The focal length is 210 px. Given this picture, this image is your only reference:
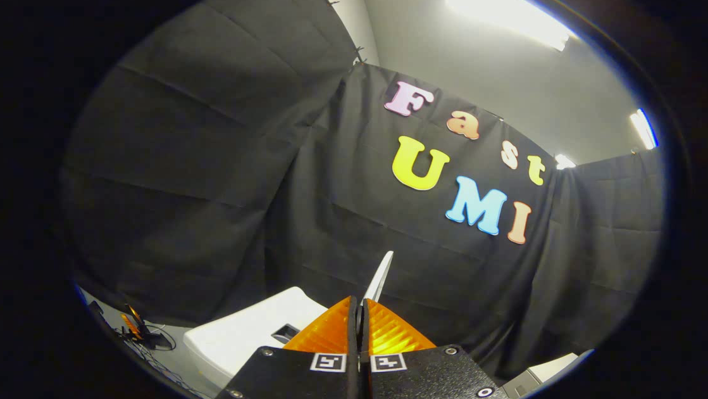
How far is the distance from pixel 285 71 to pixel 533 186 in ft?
5.589

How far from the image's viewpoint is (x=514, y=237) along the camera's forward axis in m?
0.949

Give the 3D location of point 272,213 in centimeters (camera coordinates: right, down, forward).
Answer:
(-39.9, 7.5, 95.7)

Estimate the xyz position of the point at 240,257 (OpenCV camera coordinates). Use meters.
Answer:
(-0.503, 0.281, 0.778)

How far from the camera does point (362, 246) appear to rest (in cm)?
94.9

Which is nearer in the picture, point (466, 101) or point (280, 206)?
point (280, 206)

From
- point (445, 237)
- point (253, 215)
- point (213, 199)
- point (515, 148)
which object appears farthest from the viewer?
point (515, 148)

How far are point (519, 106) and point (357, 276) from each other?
2860 mm

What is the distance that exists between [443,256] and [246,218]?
0.953m

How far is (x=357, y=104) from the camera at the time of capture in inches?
44.85

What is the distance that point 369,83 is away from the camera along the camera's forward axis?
3.924 feet

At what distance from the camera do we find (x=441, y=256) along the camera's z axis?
0.934 m

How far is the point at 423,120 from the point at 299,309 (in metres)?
1.269

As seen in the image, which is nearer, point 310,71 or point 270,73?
point 270,73

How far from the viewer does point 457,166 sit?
1.072m

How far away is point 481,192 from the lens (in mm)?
1028

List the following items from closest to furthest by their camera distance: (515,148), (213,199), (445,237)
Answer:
(213,199)
(445,237)
(515,148)

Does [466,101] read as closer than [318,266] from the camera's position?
No

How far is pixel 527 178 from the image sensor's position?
106.1 centimetres

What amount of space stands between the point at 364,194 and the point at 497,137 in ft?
3.512

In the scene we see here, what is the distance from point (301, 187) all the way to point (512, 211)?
123.2cm

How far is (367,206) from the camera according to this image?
3.274 ft

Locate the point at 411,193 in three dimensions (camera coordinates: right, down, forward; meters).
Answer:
(0.291, -0.037, 1.023)
